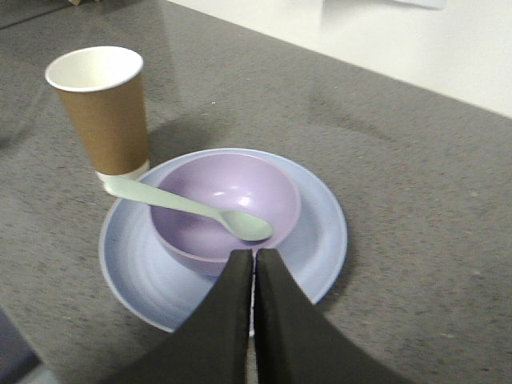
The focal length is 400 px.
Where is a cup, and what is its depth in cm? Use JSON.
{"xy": [100, 122], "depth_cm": 39.3}
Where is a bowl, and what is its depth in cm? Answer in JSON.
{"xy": [228, 180], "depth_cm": 42.1}
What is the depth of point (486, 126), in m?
0.550
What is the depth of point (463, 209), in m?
0.437
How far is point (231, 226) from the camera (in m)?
0.370
